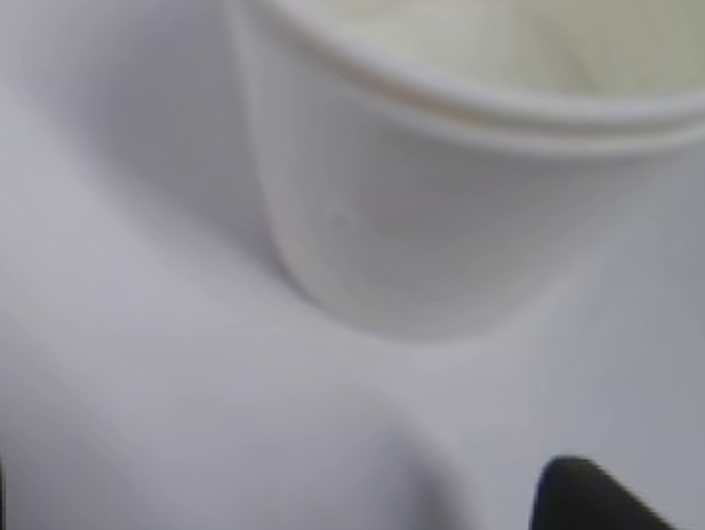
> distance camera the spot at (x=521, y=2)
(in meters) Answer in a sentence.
Looking through the camera, the spot at (x=521, y=2) is about 0.186 m away.
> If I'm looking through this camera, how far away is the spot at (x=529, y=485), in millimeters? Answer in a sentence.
From the viewpoint of this photo, the spot at (x=529, y=485) is 151 mm away.
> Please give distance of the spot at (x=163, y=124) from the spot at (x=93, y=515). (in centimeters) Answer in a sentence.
From the spot at (x=163, y=124) to the spot at (x=93, y=515) it is 7.1 cm.
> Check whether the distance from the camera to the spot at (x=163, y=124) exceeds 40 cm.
No.
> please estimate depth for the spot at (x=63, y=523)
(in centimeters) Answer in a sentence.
The camera is separated from the spot at (x=63, y=523) by 14.1 cm.
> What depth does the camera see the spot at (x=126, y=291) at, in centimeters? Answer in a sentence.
From the lens, the spot at (x=126, y=291) is about 15.9 cm away.
